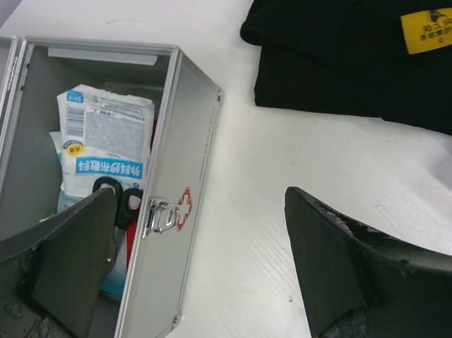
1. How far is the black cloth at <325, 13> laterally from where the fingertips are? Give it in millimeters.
111 mm right.
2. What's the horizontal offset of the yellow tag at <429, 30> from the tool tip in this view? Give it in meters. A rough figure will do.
Just about 0.18 m right.
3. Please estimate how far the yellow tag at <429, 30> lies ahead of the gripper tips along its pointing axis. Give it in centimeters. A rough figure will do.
That'd be 15 cm.
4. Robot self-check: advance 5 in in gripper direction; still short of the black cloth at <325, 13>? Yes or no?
yes
